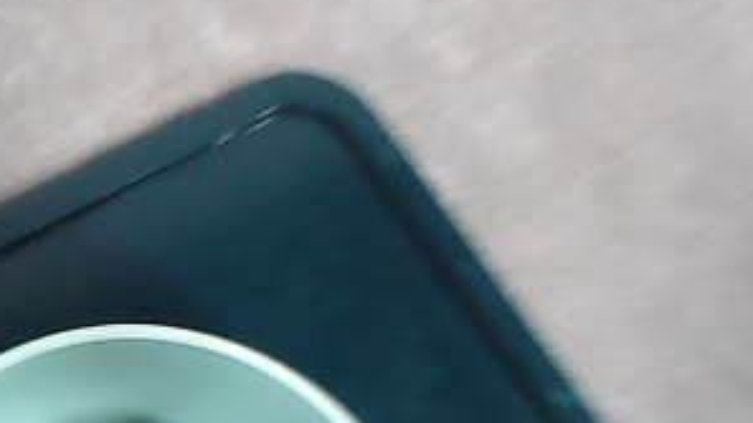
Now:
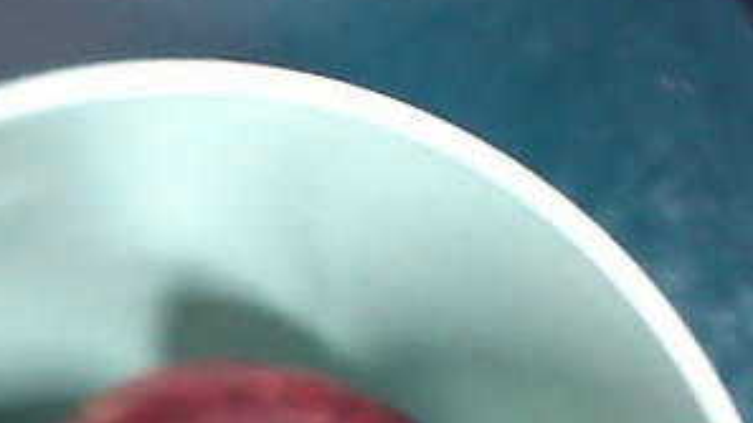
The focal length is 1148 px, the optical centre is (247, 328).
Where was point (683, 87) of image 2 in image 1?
[414, 336]
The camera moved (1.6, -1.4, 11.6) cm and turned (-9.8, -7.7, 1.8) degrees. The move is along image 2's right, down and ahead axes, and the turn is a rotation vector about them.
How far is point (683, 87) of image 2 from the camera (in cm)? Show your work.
Same point in image 1: (414, 336)
Lens distortion: small
Without the rotation = (414, 336) rotated by (9.8, 7.7, -1.8) degrees = (577, 127)
Disparity in x = 577 − 683 = -106 px
Pixels from centre = 577 − 247 = 330 px
Depth = (focal length × move right − pixels from centre × move ahead) ÷ disparity = (1148 × 1.6 − 330 × 11.6) ÷ (-106) = (1836.8 − 3828) ÷ (-106) = -1991.2 ÷ (-106) = 18.8 cm
